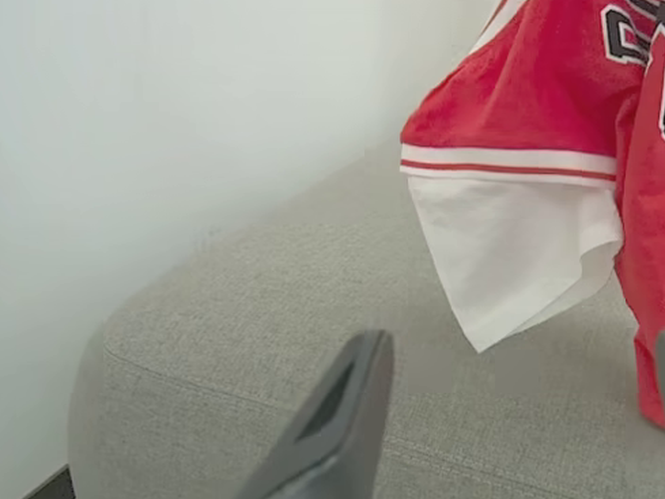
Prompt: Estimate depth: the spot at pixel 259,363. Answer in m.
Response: 0.484

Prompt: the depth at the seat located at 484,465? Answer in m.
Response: 0.392

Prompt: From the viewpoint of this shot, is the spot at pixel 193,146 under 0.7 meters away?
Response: No

